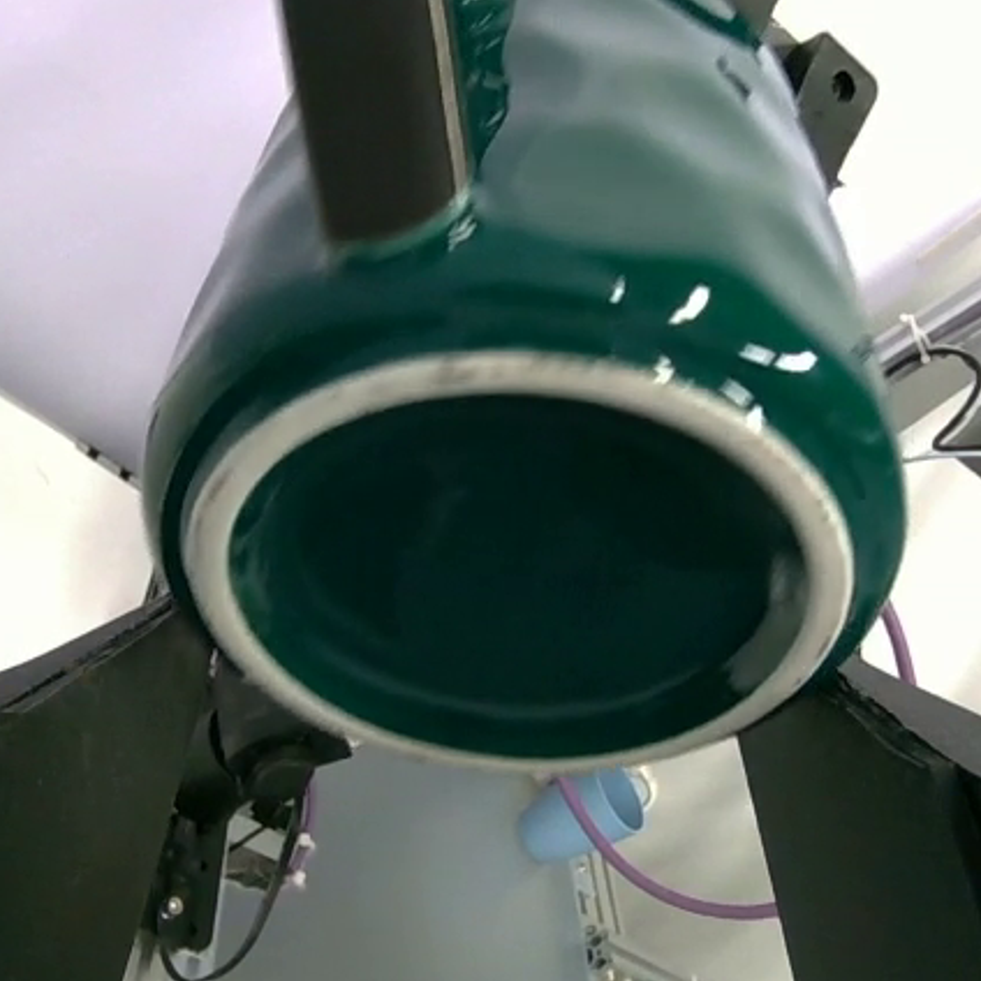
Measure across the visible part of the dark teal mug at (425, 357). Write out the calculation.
Real span ≈ 6.4 cm
Endpoints: (179, 357), (866, 357)
Apparent span = 866 - 179 = 687 px
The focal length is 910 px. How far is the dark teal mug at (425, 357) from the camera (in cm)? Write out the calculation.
Depth = focal length · real span / apparent span = 910 · 6.4 / 687 = 8.5 cm
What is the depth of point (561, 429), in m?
0.084
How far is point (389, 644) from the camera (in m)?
0.106
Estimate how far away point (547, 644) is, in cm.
10.6
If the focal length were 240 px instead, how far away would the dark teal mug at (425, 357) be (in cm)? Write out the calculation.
Depth = focal length · real span / apparent span = 240 · 6.4 / 687 = 2.2 cm
